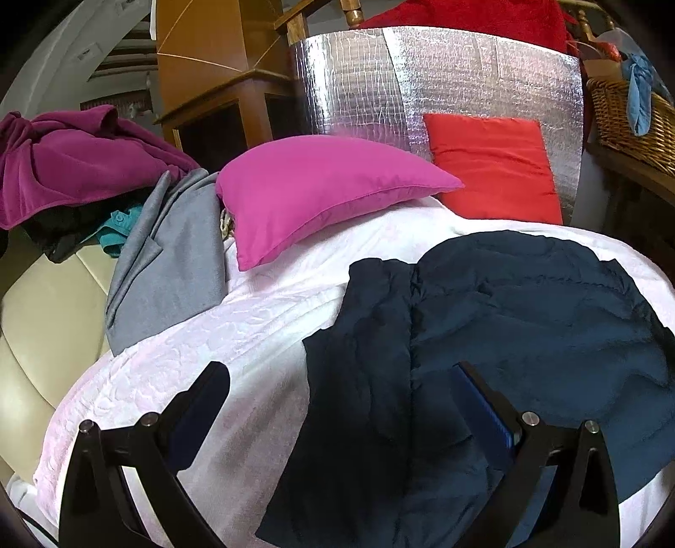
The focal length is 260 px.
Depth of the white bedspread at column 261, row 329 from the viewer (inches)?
14.0 inches.
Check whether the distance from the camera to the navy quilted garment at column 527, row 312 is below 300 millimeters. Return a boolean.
True
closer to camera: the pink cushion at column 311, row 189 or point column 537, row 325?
Point column 537, row 325.
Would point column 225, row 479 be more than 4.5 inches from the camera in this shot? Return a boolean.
True
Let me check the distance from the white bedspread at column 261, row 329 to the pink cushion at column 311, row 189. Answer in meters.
0.219 meters.
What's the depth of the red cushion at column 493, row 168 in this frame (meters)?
0.569 meters.
